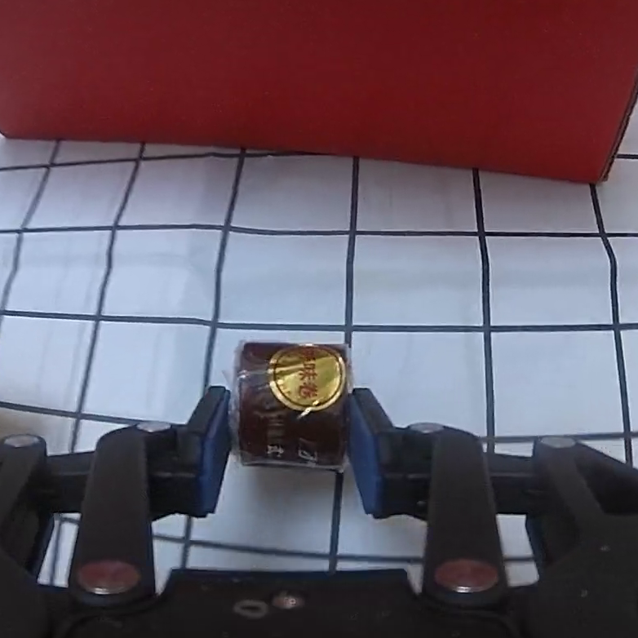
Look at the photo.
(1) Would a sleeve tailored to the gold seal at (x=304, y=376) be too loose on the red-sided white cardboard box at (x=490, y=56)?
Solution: no
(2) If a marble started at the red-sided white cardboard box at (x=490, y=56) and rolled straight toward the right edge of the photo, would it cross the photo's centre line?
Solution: no
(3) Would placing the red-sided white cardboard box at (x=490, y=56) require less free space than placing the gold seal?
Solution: no
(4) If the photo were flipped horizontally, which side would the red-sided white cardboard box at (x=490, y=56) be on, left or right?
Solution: left
